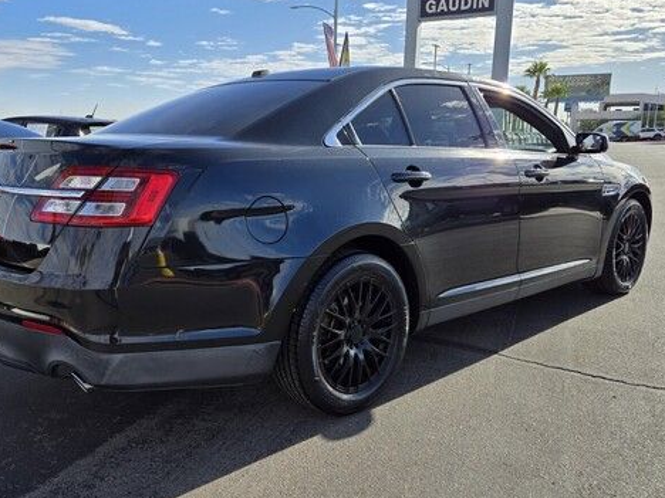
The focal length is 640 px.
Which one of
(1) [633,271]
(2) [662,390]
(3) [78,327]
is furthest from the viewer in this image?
(1) [633,271]

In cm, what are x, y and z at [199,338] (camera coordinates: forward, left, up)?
(251, 53, -36)

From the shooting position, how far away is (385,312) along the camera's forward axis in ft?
10.5

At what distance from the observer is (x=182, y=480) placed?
251 centimetres

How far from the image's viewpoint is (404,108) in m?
3.48

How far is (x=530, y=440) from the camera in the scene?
2.89 metres

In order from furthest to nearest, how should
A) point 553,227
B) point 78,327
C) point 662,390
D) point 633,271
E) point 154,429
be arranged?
1. point 633,271
2. point 553,227
3. point 662,390
4. point 154,429
5. point 78,327

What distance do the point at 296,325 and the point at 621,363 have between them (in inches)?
84.2

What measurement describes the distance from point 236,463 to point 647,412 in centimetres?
200

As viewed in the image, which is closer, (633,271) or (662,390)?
(662,390)

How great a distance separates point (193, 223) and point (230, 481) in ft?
3.40

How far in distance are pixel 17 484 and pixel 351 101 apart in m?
2.27

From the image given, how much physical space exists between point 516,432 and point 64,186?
7.31ft

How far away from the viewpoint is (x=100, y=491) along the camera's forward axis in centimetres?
241

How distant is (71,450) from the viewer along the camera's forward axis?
8.83 ft

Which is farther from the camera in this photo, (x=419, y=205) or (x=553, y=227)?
(x=553, y=227)

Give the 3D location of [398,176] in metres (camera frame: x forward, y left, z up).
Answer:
(3.17, -0.32, 0.36)

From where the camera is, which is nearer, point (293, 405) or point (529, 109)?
point (293, 405)

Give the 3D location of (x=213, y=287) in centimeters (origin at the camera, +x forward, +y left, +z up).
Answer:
(249, 47, -15)

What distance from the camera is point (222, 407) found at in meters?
3.14

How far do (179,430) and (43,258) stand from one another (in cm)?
103

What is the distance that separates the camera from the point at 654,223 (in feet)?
30.3

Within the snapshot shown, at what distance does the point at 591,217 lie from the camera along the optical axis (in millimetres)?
4737
